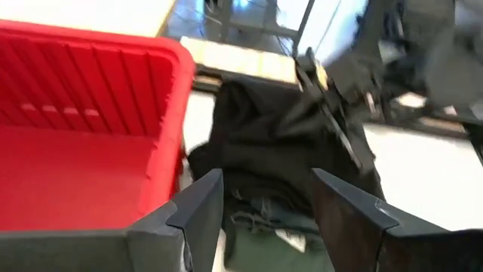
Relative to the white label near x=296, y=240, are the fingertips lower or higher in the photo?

Higher.

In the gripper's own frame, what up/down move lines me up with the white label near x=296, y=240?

Down by 204 mm.

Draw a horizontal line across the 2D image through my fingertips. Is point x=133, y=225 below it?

Yes.

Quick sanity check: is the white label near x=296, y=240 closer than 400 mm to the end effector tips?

Yes.

